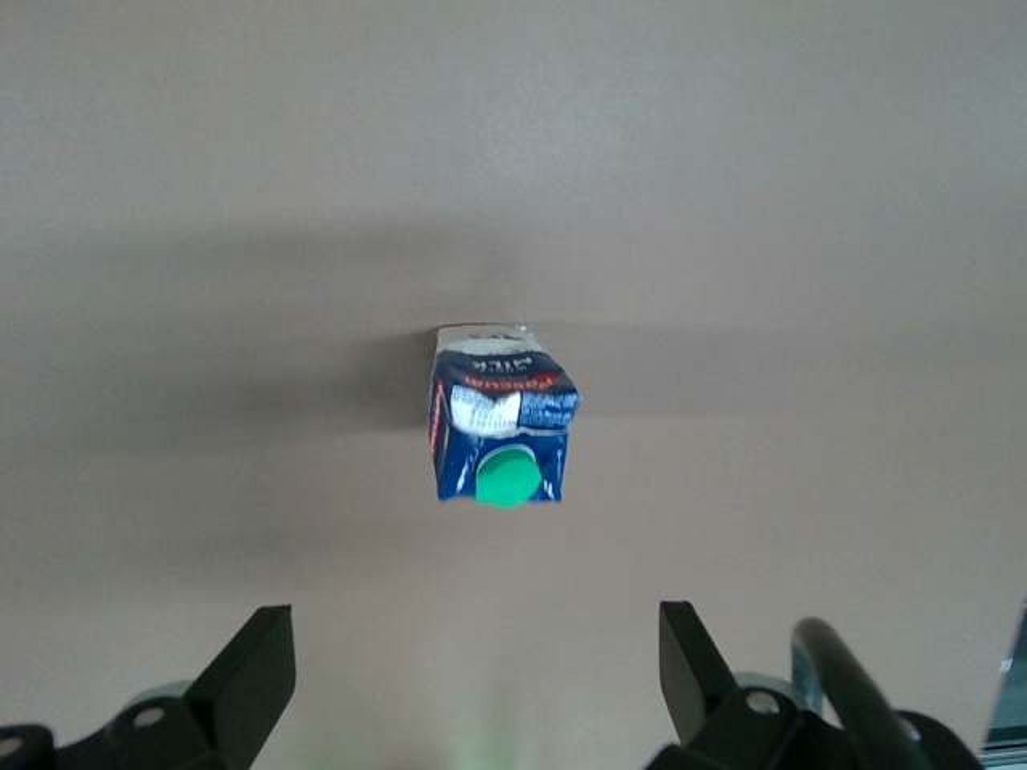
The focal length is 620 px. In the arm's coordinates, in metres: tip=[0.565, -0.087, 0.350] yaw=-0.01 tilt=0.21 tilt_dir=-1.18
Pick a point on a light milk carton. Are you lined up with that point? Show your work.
Light milk carton: pixel (501, 424)
Spot straight below the gripper: (467, 418)
Error right in the image ~ 0.017 m
Error up in the image ~ -0.004 m
Image right, in the arm's axes = (cos(yaw), sin(yaw)) = (cos(-0.01), sin(-0.01)) = (1.000, -0.010)
Image up, in the arm's axes = (-sin(yaw), cos(yaw)) = (0.010, 1.000)
Move = error right * image right + error up * image up = 0.017 * (1.000, -0.010) + (-0.004) * (0.010, 1.000) = (0.017, -0.004) m
Target = tip + move = (0.565, -0.087) + (0.017, -0.004) = (0.582, -0.091) m
Distance to move = sqrt(0.017**2 + (-0.004)**2) = 0.017 m
Lined up (within 0.02 m)? 0.017 < 0.02, so yes
